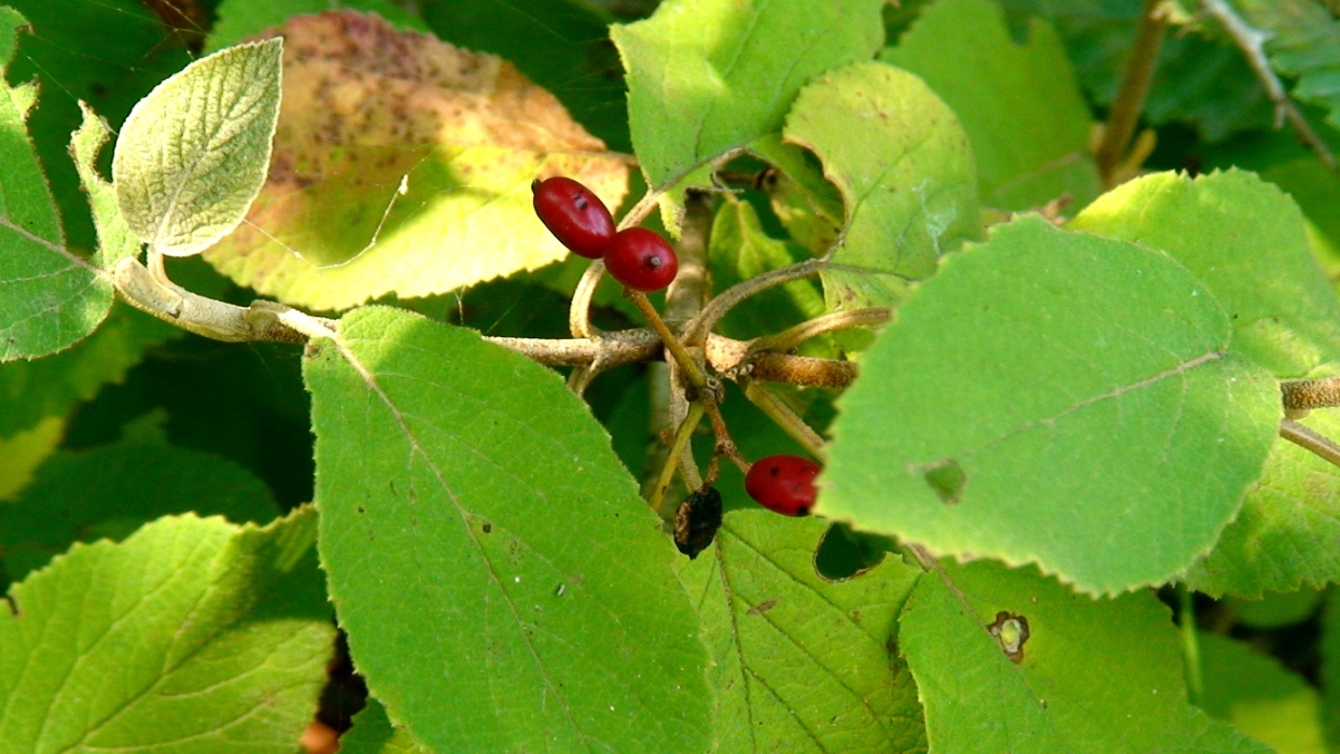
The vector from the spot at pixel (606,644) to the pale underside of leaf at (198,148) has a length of 0.059 m.
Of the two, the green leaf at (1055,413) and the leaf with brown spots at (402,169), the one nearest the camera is the green leaf.
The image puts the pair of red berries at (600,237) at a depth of 0.176 m.
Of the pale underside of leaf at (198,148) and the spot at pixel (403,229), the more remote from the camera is the spot at pixel (403,229).
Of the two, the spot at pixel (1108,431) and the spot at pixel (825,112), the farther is the spot at pixel (825,112).
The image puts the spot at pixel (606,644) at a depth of 0.165 m.
